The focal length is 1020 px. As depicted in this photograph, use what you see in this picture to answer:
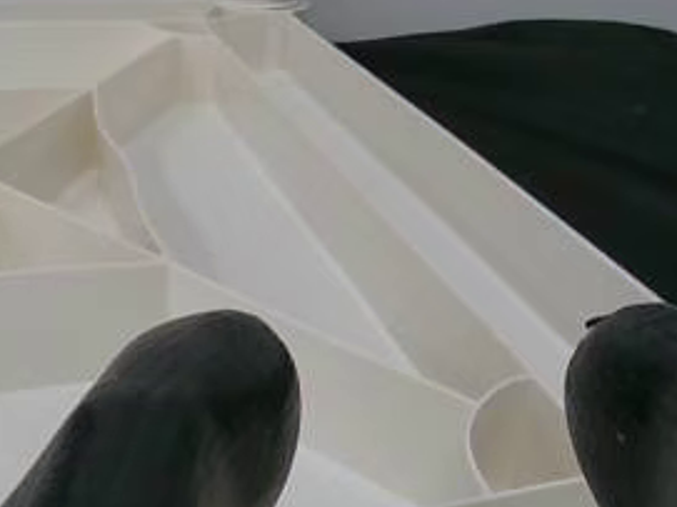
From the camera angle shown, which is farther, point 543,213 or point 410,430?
point 543,213

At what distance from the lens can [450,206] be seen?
38.1 centimetres

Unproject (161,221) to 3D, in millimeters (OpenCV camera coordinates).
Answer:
(-66, -12, 380)

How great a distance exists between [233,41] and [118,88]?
131 mm

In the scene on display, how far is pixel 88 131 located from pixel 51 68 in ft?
0.399

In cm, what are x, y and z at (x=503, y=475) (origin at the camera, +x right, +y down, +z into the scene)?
(3.7, 4.9, 22.2)

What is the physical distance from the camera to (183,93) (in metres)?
0.508

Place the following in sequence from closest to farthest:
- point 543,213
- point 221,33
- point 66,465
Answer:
point 66,465
point 543,213
point 221,33

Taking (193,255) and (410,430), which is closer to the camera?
(410,430)

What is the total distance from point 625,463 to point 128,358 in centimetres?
4.5

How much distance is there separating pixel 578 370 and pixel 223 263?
0.834 ft

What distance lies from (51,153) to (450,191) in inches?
5.91

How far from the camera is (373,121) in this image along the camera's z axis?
0.452 metres

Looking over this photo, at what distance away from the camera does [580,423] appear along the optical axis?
0.100 meters

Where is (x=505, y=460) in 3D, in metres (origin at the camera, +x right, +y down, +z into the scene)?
(0.037, 0.046, 0.223)

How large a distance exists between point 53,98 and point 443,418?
256 millimetres

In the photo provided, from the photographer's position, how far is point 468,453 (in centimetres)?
21.6

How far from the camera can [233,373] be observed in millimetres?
88

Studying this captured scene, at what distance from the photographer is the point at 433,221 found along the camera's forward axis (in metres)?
0.387

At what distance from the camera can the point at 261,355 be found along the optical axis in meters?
0.094

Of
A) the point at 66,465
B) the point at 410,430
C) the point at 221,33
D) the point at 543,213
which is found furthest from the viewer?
the point at 221,33

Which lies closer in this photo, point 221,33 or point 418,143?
point 418,143

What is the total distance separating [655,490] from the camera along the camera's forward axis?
0.272 ft
